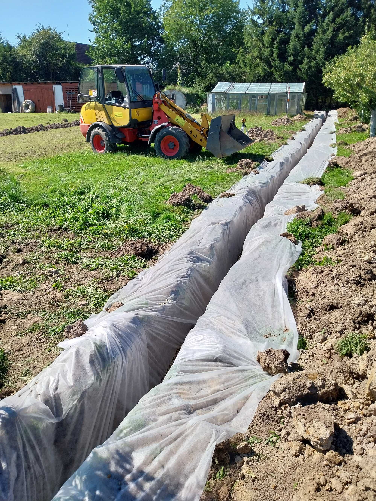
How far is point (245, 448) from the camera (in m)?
2.434
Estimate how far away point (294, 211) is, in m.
6.457
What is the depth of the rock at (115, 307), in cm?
401.6
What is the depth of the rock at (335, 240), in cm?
527.3
